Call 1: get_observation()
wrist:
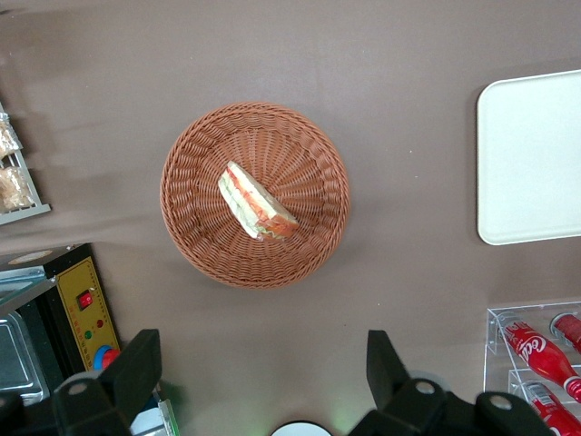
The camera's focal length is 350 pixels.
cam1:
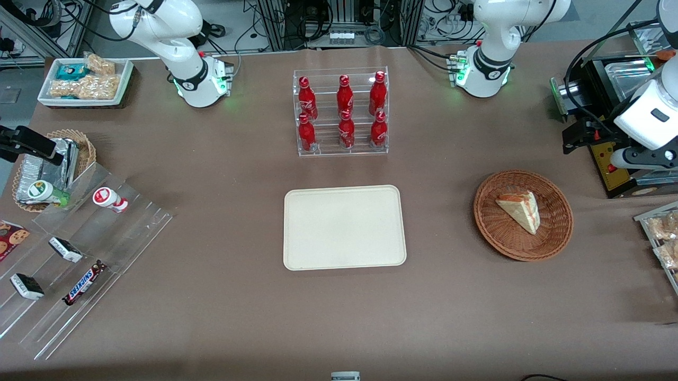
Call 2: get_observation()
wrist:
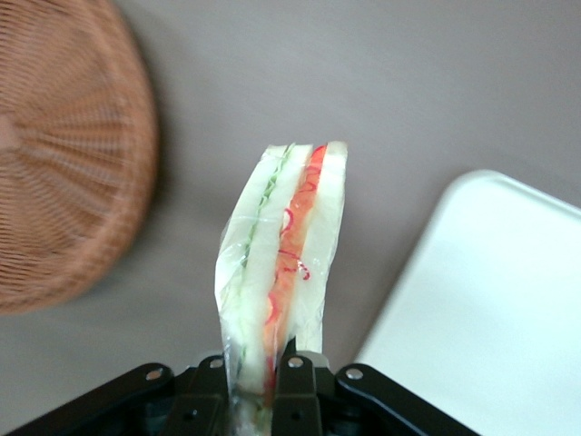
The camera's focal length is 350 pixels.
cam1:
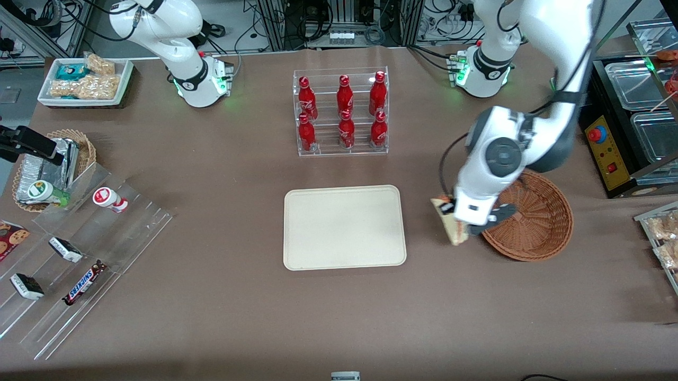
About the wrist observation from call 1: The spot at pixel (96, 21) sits 54cm from the camera.
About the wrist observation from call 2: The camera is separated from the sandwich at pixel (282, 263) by 14cm.
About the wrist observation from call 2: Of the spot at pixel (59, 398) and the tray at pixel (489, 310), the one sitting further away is the spot at pixel (59, 398).
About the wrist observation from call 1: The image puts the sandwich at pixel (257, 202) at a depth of 49cm.
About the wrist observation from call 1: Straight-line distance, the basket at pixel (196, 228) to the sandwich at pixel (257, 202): 16cm.
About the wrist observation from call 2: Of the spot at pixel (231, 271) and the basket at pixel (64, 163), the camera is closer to the spot at pixel (231, 271).
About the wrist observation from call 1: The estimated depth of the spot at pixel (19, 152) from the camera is 57cm.
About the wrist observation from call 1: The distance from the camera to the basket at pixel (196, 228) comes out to 59cm.
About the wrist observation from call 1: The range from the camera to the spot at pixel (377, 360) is 13cm.
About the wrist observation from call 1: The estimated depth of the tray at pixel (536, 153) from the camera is 56cm.
